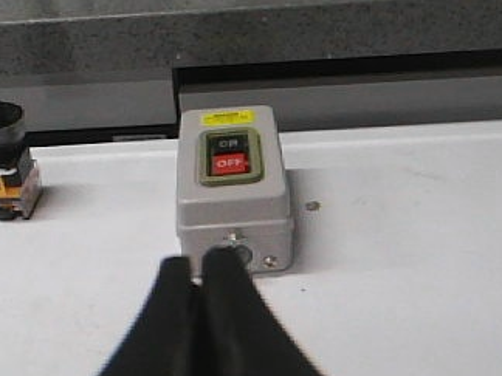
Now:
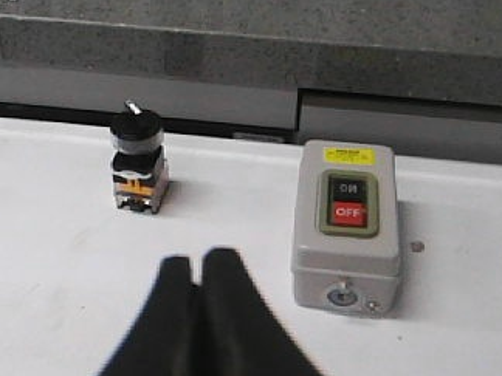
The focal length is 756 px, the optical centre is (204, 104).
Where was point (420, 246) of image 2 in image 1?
[315, 205]
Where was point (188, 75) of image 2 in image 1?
[52, 71]
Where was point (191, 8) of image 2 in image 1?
[48, 4]
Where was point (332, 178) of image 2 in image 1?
[211, 137]
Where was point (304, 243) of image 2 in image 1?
[185, 198]
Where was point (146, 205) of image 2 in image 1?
[16, 211]
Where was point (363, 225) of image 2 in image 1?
[246, 171]
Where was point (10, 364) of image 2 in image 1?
out of view
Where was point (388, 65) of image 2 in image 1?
[256, 29]
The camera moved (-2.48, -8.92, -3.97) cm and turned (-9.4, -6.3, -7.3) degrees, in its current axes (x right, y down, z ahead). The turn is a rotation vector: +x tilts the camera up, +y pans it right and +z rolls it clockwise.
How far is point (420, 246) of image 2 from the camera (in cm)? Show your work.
Same point in image 1: (315, 205)
Lens distortion: small
Without the rotation = (315, 205) rotated by (9.4, 6.3, 7.3) degrees = (394, 100)
Shift in y = 100 - 246 = -146 px
Pixels from centre = 100 - 104 = -4 px
Depth = (focal length · move down - pixels from centre · move ahead) / shift = (756 · (-8.92) - (-4) · (-3.97)) / (-146) = (-6743.52 - 15.88) / (-146) = -6759.4 / (-146) = 46.3 cm
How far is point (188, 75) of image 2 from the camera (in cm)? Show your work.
Same point in image 1: (52, 71)
Lens distortion: small
Without the rotation = (52, 71) rotated by (9.4, 6.3, 7.3) degrees = (148, -68)
Shift in y = -68 - 75 = -143 px
Pixels from centre = -68 - 104 = -172 px
Depth = (focal length · move down - pixels from centre · move ahead) / shift = (756 · (-8.92) - (-172) · (-3.97)) / (-143) = (-6743.52 - 682.84) / (-143) = -7426.36 / (-143) = 51.9 cm
